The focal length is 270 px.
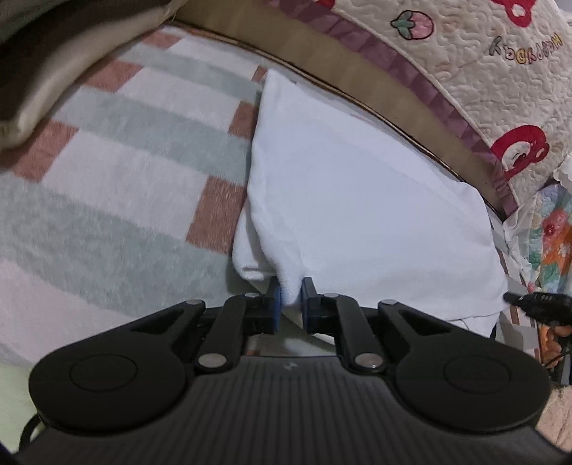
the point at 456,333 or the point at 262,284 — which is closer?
the point at 456,333

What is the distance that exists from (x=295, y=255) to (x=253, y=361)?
0.407 ft

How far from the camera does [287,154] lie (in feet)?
0.803

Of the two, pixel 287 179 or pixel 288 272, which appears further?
pixel 287 179

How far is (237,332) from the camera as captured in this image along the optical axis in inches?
2.96

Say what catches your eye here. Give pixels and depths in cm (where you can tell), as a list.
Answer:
- tan band (322,61)
- cream cushion (72,72)
- white garment (358,200): 25.5 cm

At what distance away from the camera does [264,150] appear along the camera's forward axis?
23.6 cm

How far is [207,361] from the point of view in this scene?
60mm

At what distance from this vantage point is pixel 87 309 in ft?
0.409

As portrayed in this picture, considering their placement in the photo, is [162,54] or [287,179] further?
[162,54]

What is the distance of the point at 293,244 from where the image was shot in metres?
0.193

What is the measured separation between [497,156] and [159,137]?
0.688 m

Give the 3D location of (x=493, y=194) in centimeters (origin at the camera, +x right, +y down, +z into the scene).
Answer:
(61.3, -8.0, 62.6)

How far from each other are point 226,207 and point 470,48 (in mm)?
527

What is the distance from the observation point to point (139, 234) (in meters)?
0.168

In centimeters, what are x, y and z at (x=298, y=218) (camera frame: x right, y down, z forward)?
(0.8, -0.2, 21.3)

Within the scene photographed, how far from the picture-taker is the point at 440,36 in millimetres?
342

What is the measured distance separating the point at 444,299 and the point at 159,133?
0.343m
